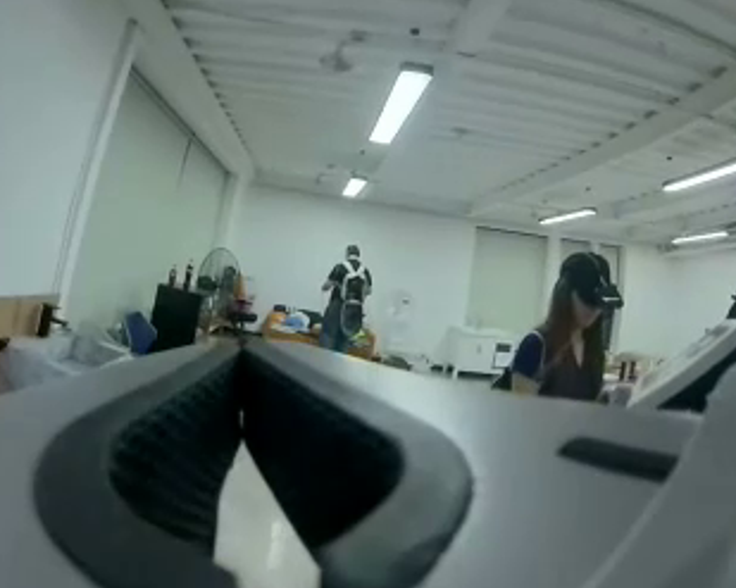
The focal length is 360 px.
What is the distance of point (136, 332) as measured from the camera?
7.215 feet

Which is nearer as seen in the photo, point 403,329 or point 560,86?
point 560,86

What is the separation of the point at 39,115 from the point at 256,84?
1916 mm

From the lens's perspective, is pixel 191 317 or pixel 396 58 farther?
pixel 191 317

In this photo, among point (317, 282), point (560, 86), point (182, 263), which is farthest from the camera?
point (317, 282)

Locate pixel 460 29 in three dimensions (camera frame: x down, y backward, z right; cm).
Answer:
(-127.5, -158.6, 57.5)

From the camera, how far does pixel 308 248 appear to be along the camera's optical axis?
570.8cm

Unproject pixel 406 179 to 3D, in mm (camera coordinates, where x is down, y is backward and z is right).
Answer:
(-1534, -4995, 577)

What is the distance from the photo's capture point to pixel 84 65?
42.75 inches

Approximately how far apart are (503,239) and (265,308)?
4.176 metres

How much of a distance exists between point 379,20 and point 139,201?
2.145 meters

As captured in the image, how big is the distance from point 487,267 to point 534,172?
2530 millimetres

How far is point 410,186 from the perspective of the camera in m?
5.366

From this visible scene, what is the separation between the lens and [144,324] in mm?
2313

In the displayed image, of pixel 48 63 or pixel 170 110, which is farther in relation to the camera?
pixel 170 110

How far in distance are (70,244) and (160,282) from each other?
183.2cm

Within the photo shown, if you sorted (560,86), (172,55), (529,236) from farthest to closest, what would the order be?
(529,236) → (560,86) → (172,55)

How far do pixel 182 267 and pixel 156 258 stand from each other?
0.844 m

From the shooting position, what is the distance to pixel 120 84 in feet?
4.560

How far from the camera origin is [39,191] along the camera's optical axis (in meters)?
1.090

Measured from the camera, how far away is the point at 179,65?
1.955 m

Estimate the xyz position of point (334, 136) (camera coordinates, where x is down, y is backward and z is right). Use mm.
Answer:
(-1620, -3571, -283)

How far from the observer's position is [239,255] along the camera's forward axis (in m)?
5.435
